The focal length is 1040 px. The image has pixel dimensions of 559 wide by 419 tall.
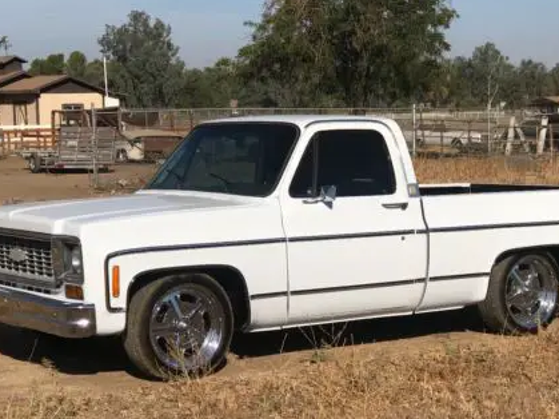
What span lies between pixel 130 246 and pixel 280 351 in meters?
1.78

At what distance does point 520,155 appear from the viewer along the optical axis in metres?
30.9

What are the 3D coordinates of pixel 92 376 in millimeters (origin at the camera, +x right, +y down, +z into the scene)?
(-1234, 1107, 6913)

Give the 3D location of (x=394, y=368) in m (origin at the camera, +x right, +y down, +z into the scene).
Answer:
(0.76, 1.05, 6.86)

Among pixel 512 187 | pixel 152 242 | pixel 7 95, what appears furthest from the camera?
pixel 7 95

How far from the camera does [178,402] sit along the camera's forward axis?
20.2 feet

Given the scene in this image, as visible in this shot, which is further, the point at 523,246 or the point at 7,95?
the point at 7,95

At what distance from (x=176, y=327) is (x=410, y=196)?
2.01 m

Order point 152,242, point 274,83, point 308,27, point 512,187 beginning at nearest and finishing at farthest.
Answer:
point 152,242
point 512,187
point 308,27
point 274,83

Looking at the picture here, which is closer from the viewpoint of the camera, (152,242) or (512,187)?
(152,242)

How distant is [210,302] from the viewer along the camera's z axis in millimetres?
6742

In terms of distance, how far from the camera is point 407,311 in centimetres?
760

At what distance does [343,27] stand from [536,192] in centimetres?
2413

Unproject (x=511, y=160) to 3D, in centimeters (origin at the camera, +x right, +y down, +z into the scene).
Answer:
(628, -132, 2813)

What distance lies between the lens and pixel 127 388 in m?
6.57

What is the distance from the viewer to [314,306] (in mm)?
7083

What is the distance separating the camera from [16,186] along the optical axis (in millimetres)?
26006

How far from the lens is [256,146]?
748cm

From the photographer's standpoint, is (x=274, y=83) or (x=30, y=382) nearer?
(x=30, y=382)

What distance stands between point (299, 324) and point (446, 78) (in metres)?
29.6

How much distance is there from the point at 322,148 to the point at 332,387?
6.24ft

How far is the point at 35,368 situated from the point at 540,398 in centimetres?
336

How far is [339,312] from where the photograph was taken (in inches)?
285
